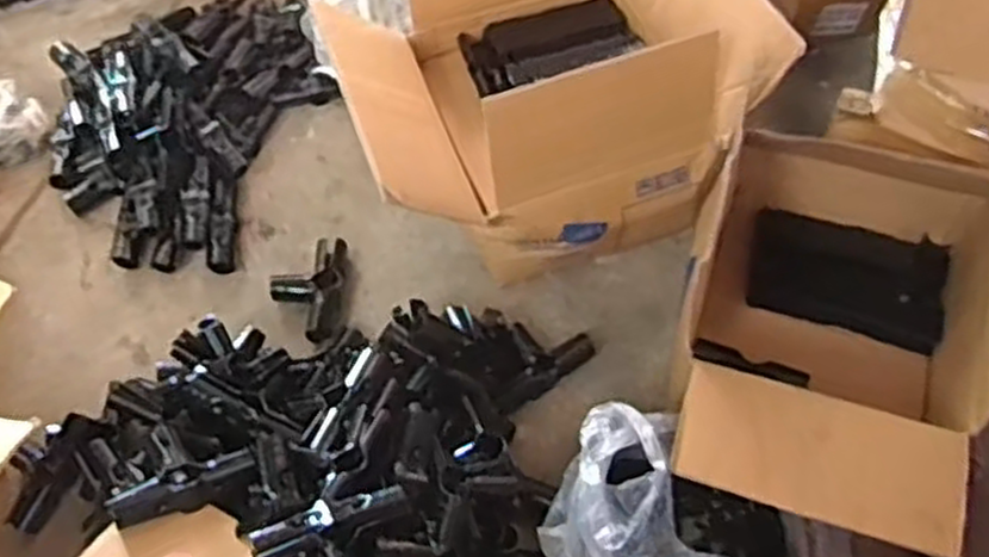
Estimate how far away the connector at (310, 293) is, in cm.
107.4
